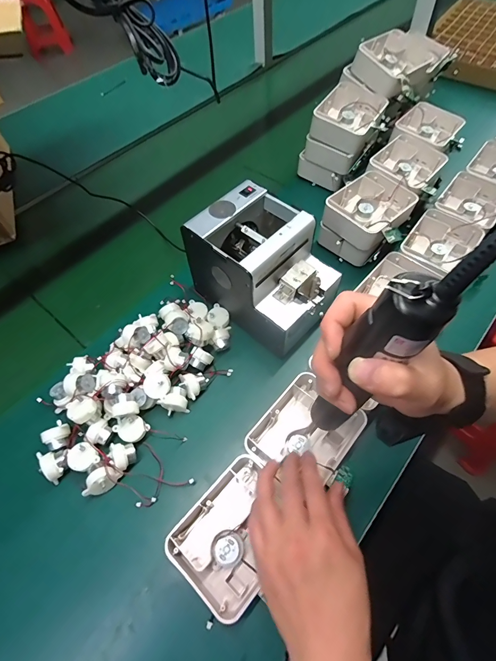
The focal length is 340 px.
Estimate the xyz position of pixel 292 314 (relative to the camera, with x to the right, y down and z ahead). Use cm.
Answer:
(5.7, -2.0, 43.9)

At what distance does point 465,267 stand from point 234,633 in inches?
15.59

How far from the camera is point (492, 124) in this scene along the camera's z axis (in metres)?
0.876

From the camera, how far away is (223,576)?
359 millimetres

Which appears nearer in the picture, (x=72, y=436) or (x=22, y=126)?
(x=72, y=436)

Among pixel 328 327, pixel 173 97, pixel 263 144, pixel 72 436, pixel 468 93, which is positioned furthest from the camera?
pixel 263 144

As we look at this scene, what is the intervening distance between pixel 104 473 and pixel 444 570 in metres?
0.410

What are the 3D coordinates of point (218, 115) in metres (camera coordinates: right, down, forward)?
(-0.094, -0.699, 1.108)

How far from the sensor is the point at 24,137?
34.69 inches

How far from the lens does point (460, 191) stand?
24.79 inches

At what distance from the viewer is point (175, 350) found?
45.8 centimetres

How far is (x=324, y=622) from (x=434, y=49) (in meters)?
0.946

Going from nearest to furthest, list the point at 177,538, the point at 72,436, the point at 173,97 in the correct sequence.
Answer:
1. the point at 177,538
2. the point at 72,436
3. the point at 173,97

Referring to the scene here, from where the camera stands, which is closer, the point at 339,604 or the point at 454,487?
the point at 339,604

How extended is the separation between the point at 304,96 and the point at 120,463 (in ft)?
3.698

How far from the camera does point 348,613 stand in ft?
0.845

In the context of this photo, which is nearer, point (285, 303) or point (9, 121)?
point (285, 303)

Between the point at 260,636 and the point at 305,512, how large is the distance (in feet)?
0.538

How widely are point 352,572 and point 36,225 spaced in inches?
32.69

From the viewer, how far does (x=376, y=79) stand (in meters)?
0.599

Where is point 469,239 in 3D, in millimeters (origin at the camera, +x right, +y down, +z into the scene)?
(369, -152, 569)

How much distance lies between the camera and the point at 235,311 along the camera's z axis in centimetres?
49.6

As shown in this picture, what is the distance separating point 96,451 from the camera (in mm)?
411
